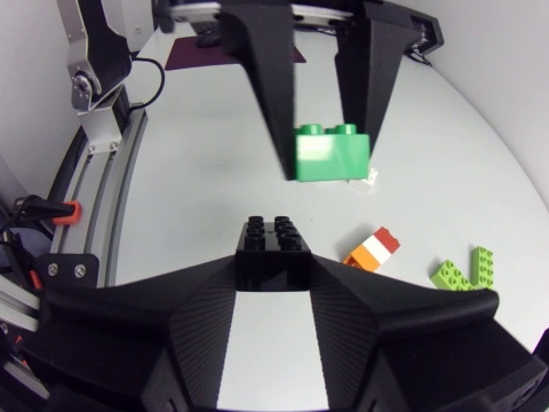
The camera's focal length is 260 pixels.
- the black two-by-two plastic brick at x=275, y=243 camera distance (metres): 0.117
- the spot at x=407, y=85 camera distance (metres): 0.579
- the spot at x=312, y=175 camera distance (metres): 0.104
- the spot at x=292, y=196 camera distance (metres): 0.331
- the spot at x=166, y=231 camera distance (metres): 0.286
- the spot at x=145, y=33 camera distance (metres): 1.992
